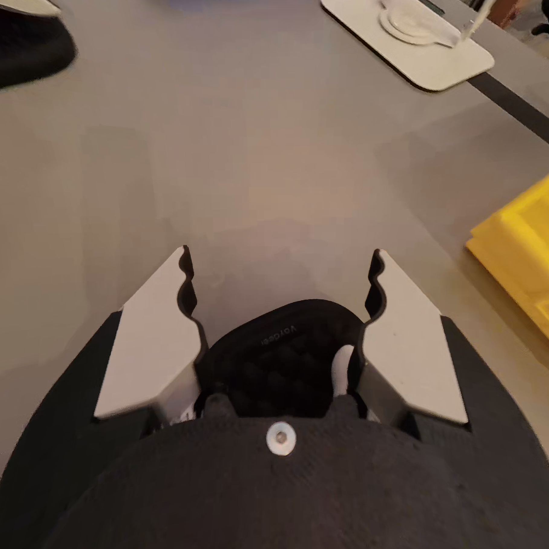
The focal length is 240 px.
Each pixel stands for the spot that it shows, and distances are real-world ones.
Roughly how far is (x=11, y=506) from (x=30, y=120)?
0.294 m

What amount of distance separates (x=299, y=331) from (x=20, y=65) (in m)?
0.335

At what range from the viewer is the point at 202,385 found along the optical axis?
0.075 m

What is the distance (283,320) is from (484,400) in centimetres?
10.5

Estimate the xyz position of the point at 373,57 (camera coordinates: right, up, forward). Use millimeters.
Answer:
(130, 281, 309)

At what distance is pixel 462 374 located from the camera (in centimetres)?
6.6

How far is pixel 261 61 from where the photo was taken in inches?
11.07

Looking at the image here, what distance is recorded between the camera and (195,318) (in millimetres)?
171

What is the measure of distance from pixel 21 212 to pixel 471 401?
0.910 ft

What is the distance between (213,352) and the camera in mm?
148

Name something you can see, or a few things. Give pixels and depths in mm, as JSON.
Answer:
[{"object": "yellow bin", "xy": [524, 257], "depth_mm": 163}, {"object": "grey table", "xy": [273, 137], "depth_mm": 240}]

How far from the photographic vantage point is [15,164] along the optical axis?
0.651 ft

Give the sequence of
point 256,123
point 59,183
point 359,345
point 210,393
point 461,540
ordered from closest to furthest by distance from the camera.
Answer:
point 461,540 → point 359,345 → point 210,393 → point 59,183 → point 256,123

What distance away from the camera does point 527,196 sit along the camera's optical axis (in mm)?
152

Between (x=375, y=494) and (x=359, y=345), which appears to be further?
(x=359, y=345)

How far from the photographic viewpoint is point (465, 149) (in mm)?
264

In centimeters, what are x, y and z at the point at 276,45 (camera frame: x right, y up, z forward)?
(0.3, 28.1, 29.6)

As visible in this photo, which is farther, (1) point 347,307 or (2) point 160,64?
(2) point 160,64
